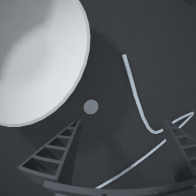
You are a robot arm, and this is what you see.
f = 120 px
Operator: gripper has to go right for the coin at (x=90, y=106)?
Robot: no
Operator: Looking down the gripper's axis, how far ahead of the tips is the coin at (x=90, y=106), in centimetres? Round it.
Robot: 3 centimetres
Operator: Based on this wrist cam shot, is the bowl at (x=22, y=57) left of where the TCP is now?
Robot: yes
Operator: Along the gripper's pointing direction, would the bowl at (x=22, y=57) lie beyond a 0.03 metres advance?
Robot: no
